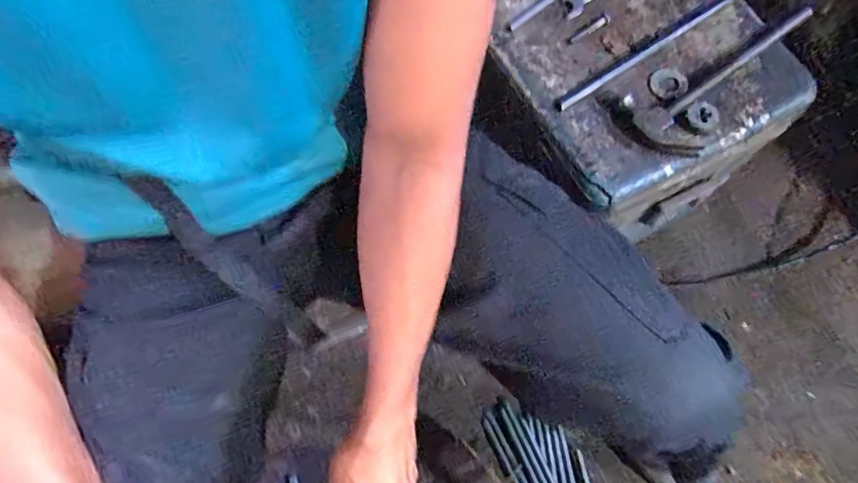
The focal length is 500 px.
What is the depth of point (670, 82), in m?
0.599
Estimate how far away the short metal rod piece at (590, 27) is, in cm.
61.8
